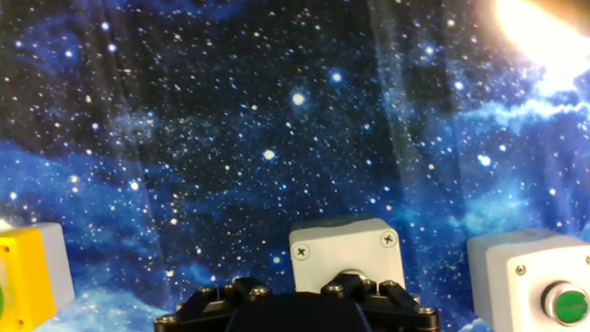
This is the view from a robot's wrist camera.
From the viewpoint of this photo, the surface at (91, 179) is 14 inches away.
From the viewpoint of this photo, the surface at (288, 157) is 15 inches away.
Between the surface at (498, 94) and the surface at (309, 275), the one that lies farther from the camera is the surface at (498, 94).
In this image, the depth of the surface at (49, 96) is roughly 14 inches.
From the look of it, the surface at (523, 196) is 15 inches from the camera.
The range from the camera to the surface at (446, 276) is 15 inches.
